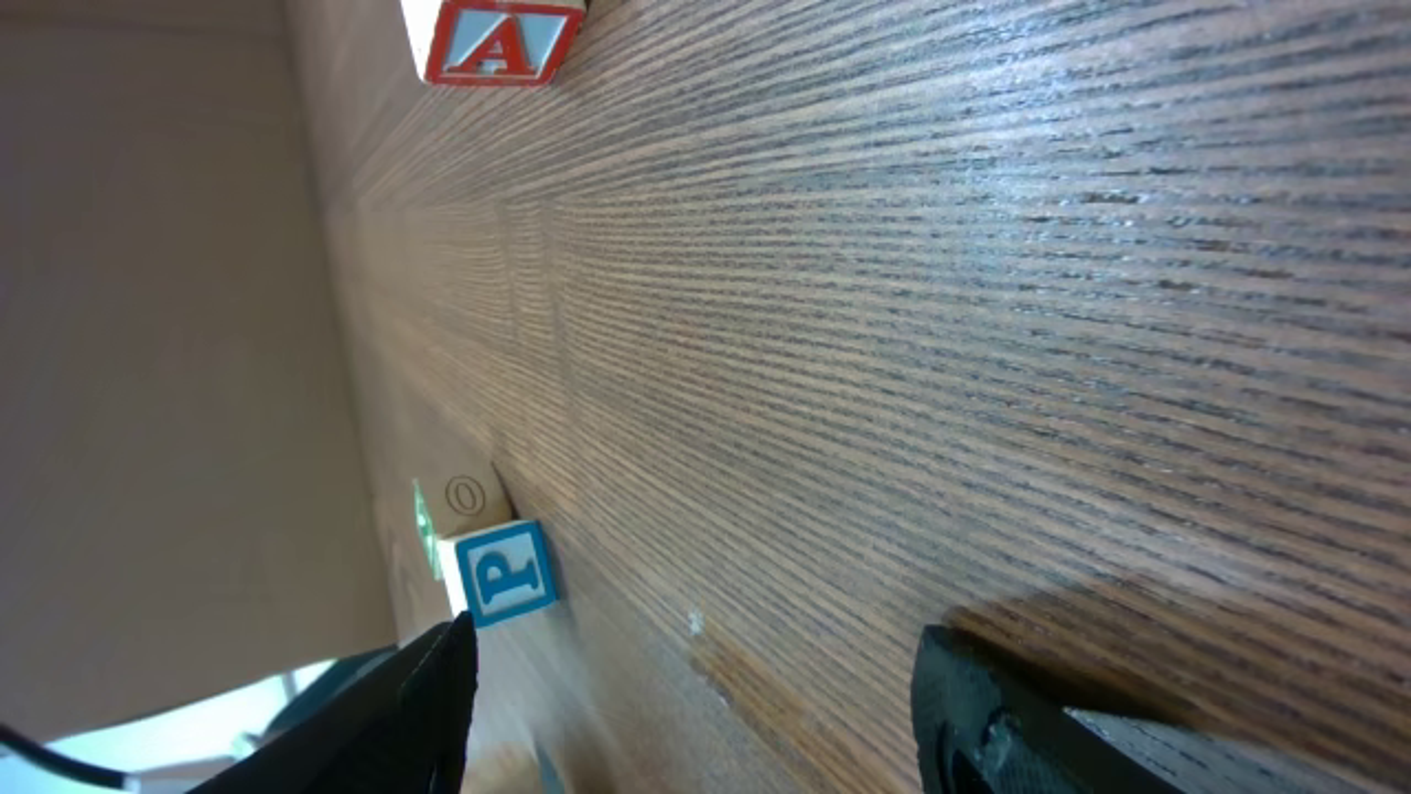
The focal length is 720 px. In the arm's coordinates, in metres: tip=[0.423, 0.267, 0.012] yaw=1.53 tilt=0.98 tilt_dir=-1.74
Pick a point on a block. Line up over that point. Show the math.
Block: at (488, 43)
Where the gripper would land: (843, 594)
Error right in the picture ≈ -0.093 m
Error up in the picture ≈ 0.085 m
Picture right, in the arm's axes = (cos(yaw), sin(yaw)) = (cos(1.53), sin(1.53)) = (0.041, 0.999)
Picture up, in the arm's axes = (-sin(yaw), cos(yaw)) = (-0.999, 0.041)
Move = error right × picture right + error up × picture up = -0.093 × (0.041, 0.999) + 0.085 × (-0.999, 0.041) = (-0.089, -0.089) m
Target = tip + move = (0.423, 0.267) + (-0.089, -0.089) = (0.334, 0.178) m
Distance to move = √((-0.089)² + (-0.089)²) = 0.126 m
Lined up to begin with (within 0.02 m)? 0.126 ≥ 0.02, so no
